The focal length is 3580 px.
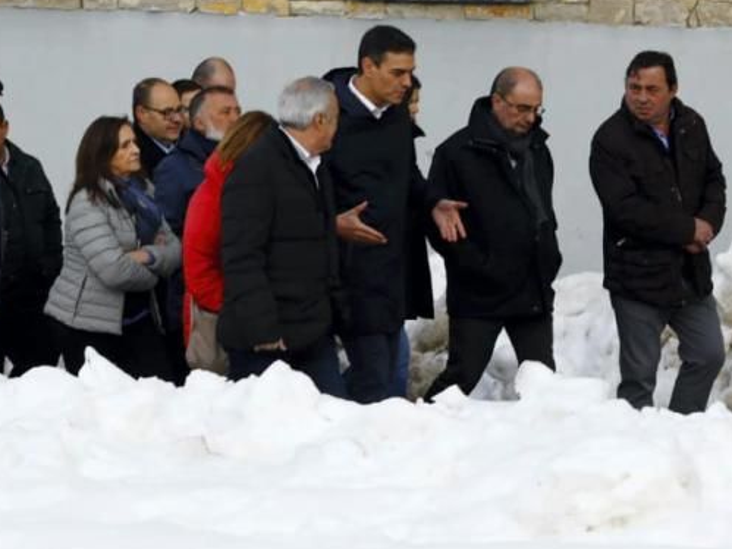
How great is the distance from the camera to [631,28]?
16832 millimetres

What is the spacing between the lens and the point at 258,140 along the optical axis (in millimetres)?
11346

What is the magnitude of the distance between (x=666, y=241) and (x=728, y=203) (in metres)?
4.35

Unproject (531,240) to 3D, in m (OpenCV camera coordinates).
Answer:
(0.58, -0.12, 12.61)

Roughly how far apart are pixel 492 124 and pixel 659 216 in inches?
26.2

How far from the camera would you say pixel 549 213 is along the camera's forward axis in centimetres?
1271

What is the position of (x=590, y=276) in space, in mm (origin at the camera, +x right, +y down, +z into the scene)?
(960, 10, 15364)

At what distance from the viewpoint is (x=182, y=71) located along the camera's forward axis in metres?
18.3

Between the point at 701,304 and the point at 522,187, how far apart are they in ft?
2.75

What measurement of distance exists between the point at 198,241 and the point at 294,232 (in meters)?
0.37

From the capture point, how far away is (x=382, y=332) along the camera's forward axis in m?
12.1

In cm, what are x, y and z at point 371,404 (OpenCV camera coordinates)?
(2, 41, 1126)

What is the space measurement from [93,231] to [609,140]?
1.84 meters

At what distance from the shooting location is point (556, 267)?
503 inches

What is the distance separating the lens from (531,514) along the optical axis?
968 centimetres

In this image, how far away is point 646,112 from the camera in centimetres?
1257

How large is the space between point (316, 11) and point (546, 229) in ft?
17.6

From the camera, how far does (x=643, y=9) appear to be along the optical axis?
16.8 metres
